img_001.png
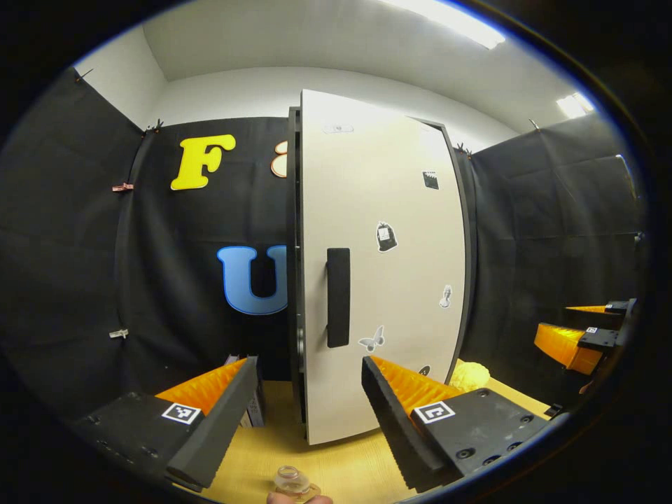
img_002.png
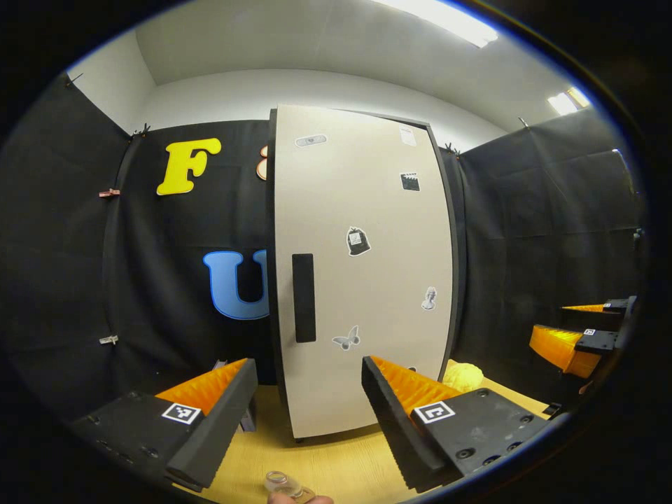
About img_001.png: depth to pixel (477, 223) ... 99 centimeters
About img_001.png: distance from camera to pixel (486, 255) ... 98 centimeters
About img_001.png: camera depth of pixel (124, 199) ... 63 centimeters
